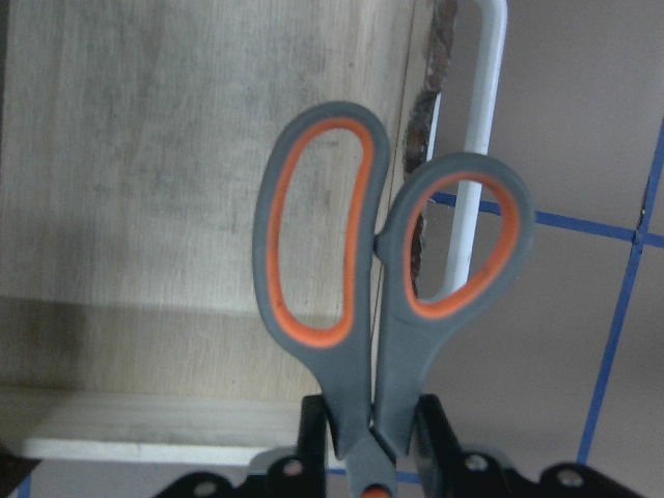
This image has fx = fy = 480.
- checking depth order, the spot at pixel (x=306, y=199) or the spot at pixel (x=610, y=47) nearer the camera?
= spot at pixel (x=306, y=199)
- I want to know how far the spot at pixel (x=534, y=126) is from the camera. Give it in cm.
= 38.5
- At what distance from the camera does the spot at pixel (x=315, y=28) appear in cm?
= 25.0
- Is the spot at pixel (x=296, y=265) nearer than 61 cm to the camera or not?
= Yes
- How far is the spot at pixel (x=463, y=233) from me, looking through this camera in cm?
= 24.1
- Along the viewing direction, how far away is the spot at pixel (x=23, y=416) in cm?
= 23.1
- Distance from the spot at pixel (x=23, y=416) to the spot at pixel (x=610, y=47) in cm?
= 46.5
- Taking depth into account, what's the distance between the spot at pixel (x=534, y=126) and the spot at pixel (x=306, y=199) in cm?
= 22.6
